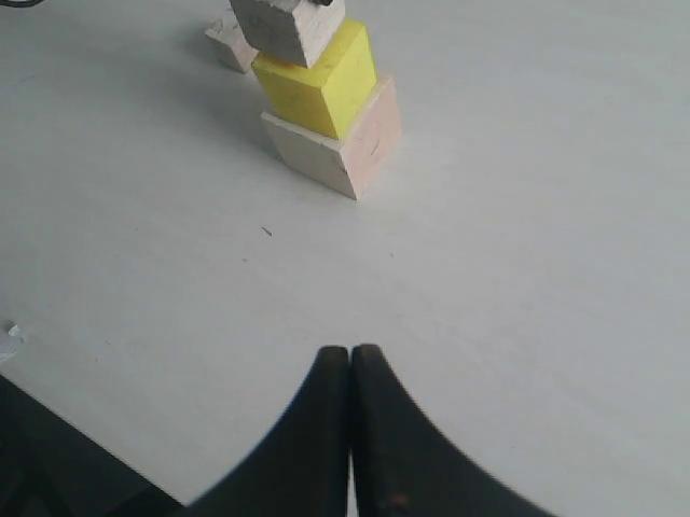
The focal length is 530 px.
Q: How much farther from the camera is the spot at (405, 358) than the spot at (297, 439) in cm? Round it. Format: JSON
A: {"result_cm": 32}
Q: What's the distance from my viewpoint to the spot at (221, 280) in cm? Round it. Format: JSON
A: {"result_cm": 46}
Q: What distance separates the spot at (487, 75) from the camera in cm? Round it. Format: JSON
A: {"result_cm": 50}
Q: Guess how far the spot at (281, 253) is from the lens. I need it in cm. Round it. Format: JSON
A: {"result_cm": 46}
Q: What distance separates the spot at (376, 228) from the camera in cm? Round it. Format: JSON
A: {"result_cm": 45}
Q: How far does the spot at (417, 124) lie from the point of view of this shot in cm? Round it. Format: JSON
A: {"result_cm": 49}
